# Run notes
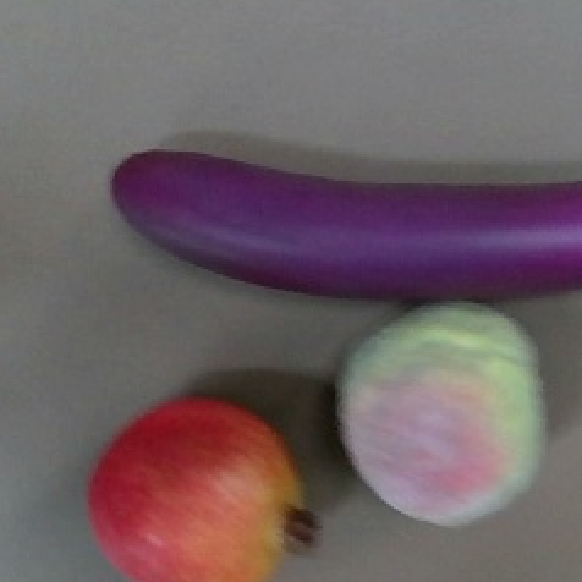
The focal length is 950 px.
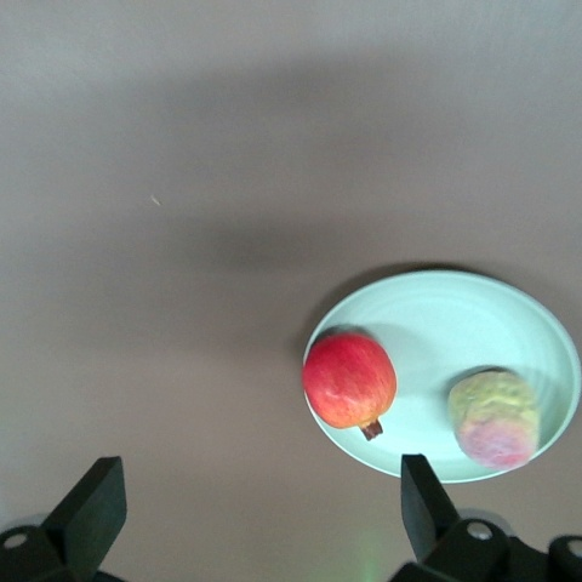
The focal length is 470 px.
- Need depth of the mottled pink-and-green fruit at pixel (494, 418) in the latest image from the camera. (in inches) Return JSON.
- {"estimate_in": 13.9}
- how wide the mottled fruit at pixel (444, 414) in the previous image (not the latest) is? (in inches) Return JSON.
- {"estimate_in": 2.7}
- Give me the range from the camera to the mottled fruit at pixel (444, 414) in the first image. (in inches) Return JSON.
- {"estimate_in": 12.2}
